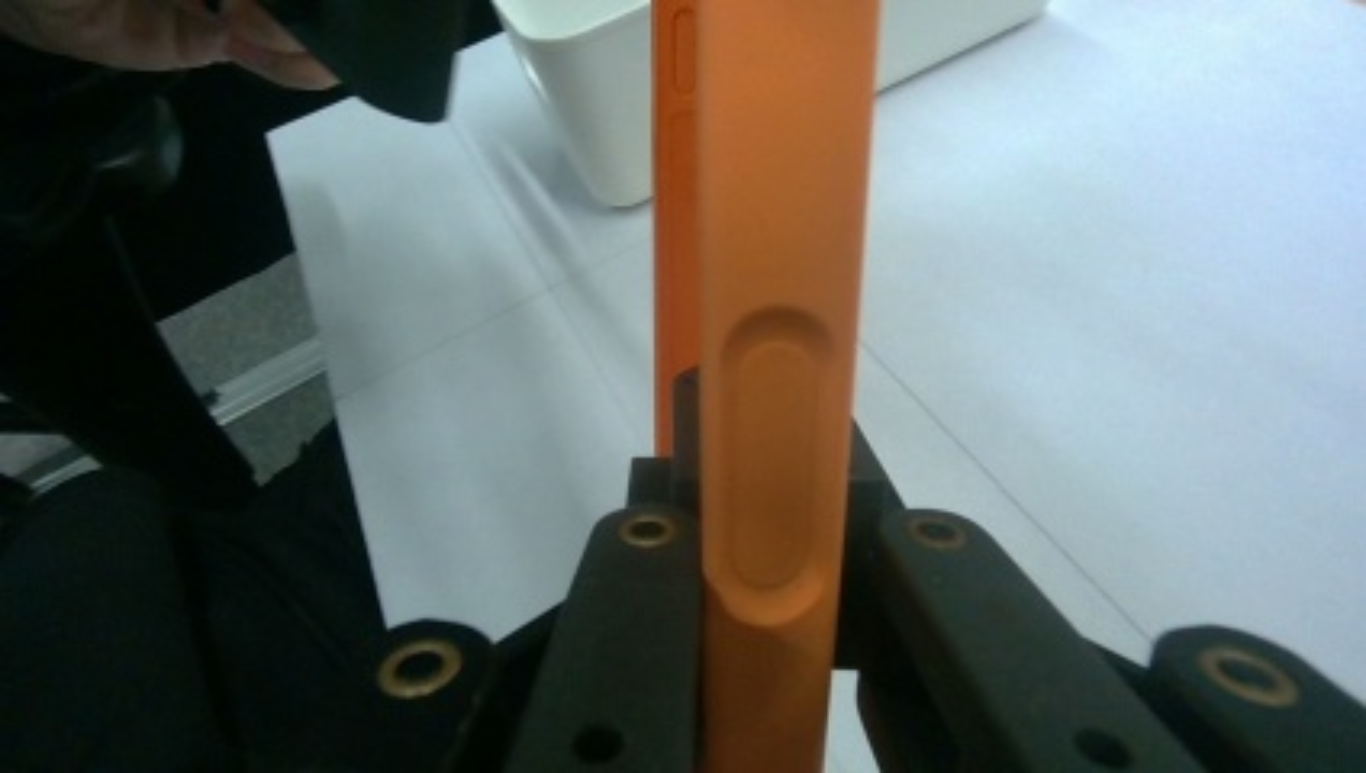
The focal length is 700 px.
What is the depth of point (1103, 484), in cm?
22.1
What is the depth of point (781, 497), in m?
0.066
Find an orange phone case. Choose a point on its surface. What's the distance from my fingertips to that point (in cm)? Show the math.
Where the fingertips would meet: at (737, 426), depth ≈ 11.2 cm
Orange phone case: at (784, 49), depth ≈ 5.3 cm
Forward = object depth - fingertip depth = 5.3 - 11.2 = -5.9 cm
Right of the fingertips ≈ -0.1 cm
Down from the fingertips ≈ -3.2 cm
Distance = sqrt(forward^2 + right^2 + down^2) = sqrt((-5.9)^2 + (-0.1)^2 + (-3.2)^2) = 6.7 cm
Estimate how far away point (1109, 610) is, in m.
0.200
